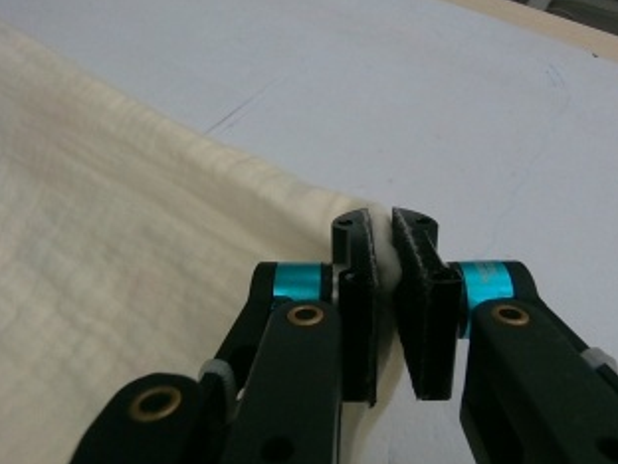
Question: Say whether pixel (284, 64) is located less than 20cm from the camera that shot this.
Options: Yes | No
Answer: No

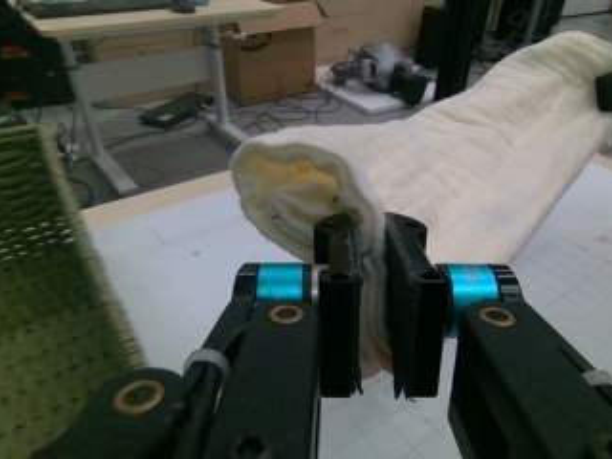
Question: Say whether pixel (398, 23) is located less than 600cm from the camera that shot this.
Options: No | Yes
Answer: Yes

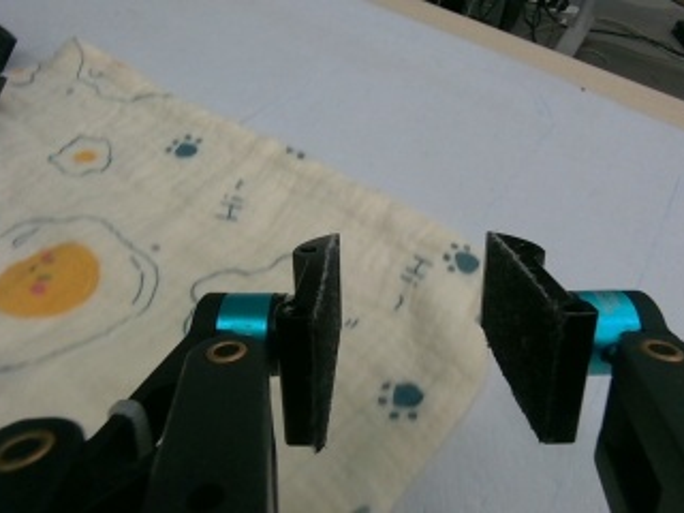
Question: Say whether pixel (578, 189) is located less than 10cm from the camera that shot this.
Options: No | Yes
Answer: No

